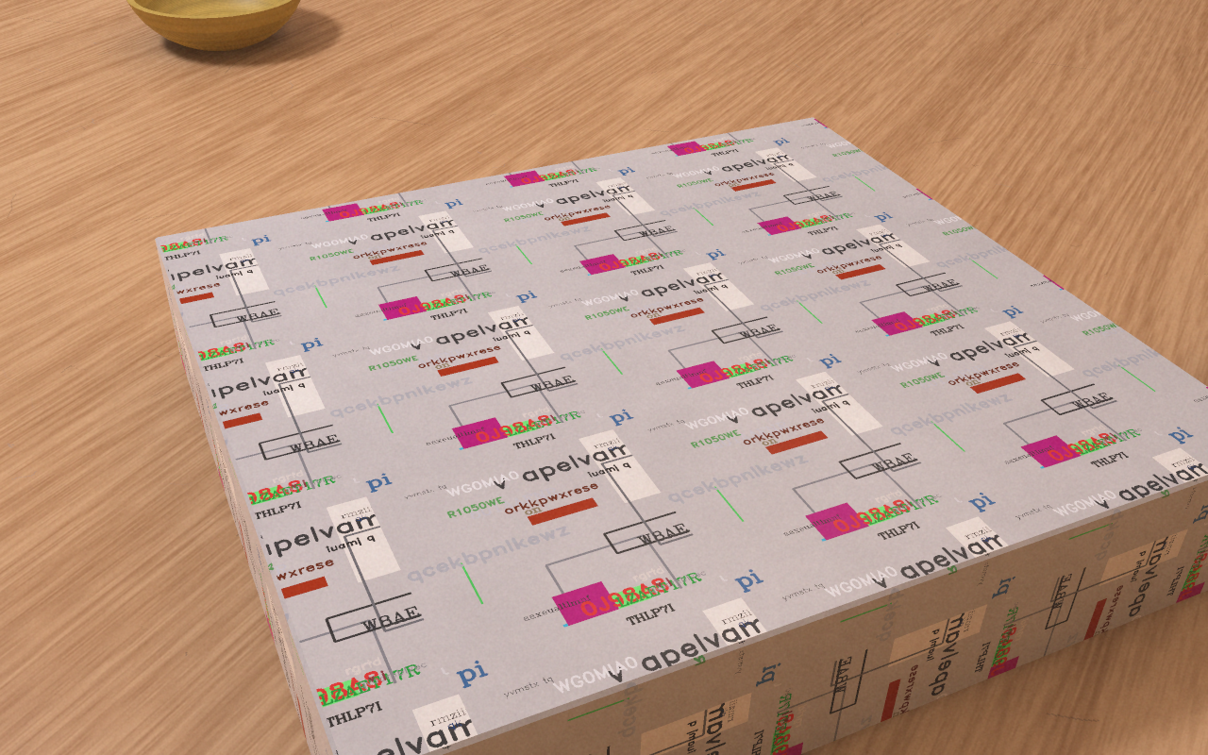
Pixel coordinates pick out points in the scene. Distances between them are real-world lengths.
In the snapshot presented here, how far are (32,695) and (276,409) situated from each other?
0.261 ft

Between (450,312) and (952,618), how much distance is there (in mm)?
143

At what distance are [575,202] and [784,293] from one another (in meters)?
0.07

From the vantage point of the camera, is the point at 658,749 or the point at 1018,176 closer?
the point at 658,749

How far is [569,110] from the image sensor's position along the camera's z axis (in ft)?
1.72

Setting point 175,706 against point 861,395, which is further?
point 861,395

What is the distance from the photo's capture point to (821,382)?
0.29m

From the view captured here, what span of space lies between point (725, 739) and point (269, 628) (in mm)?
109

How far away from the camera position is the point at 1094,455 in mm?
271

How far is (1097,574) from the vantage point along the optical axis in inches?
10.52

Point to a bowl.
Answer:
(217,26)

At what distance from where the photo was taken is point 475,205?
361 mm

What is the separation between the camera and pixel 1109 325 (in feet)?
1.03

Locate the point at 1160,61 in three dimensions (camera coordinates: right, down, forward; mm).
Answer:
(268, -152, 588)

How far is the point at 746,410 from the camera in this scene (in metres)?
0.28

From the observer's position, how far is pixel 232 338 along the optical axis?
301 mm

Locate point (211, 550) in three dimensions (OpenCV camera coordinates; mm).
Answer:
(-97, 43, 301)

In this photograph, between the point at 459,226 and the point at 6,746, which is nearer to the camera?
the point at 6,746
